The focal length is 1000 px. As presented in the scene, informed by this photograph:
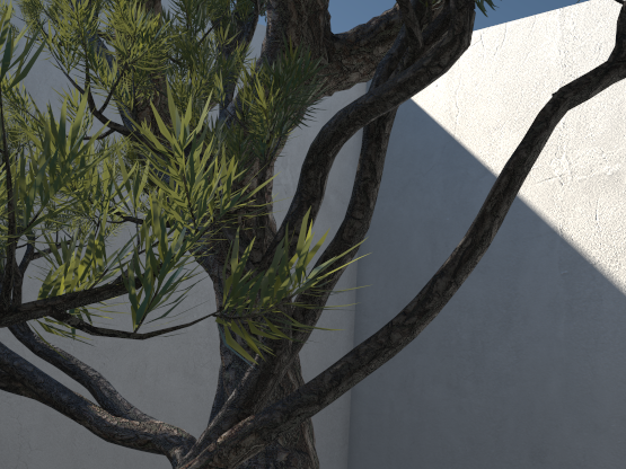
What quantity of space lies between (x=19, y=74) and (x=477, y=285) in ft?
16.0

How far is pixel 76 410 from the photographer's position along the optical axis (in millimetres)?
1600

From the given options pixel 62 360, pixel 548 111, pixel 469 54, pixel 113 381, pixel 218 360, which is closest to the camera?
pixel 548 111

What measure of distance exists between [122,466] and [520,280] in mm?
2119

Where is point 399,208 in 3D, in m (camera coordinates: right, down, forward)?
(0.47, -0.14, 5.56)

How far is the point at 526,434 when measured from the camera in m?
4.79

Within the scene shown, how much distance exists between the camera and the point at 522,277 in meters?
4.92

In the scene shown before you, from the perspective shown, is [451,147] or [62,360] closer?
[62,360]

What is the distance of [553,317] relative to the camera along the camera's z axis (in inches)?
188

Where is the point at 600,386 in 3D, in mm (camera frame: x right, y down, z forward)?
(1297, 687, 4546)

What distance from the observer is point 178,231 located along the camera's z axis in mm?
345

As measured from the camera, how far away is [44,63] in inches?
175

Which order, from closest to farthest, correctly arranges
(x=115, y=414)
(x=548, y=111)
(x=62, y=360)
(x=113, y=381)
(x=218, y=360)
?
(x=548, y=111), (x=115, y=414), (x=62, y=360), (x=113, y=381), (x=218, y=360)

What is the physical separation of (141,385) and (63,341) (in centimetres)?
47

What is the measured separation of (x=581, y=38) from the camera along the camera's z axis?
4.88 metres

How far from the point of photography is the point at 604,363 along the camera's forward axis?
4550mm

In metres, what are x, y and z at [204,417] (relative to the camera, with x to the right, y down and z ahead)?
(-0.54, 0.92, 4.93)

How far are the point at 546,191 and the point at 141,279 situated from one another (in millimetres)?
4700

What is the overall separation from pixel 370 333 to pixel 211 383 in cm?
106

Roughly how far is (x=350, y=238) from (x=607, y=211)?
12.9 ft

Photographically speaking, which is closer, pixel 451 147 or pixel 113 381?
pixel 113 381

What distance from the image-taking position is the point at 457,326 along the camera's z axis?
5168 mm

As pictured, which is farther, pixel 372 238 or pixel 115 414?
pixel 372 238
